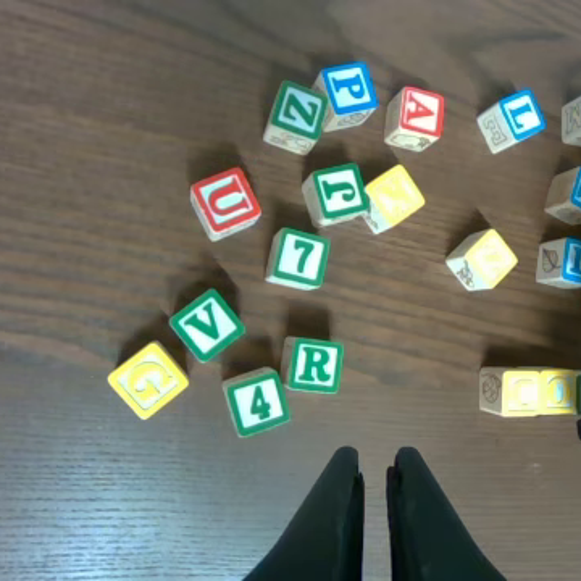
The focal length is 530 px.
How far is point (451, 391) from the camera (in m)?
0.368
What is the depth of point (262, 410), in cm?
29.5
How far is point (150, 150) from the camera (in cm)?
31.2
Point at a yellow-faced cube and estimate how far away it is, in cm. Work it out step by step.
Location: (396, 199)
Endpoints: (368, 213), (414, 183)
Size in pixels = sqrt((414 - 368)**2 + (213 - 183)**2) = 55 px
Actual size ~ 3.5 cm
Distance = focal length * actual size / size in pixels = 530 * 3.5 / 55 = 33.7 cm
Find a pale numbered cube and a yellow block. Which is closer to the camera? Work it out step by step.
Pale numbered cube: pixel (483, 259), depth ~ 35.0 cm
Yellow block: pixel (149, 380), depth ~ 27.6 cm
Comparison: 27.6 < 35.0
Answer: yellow block
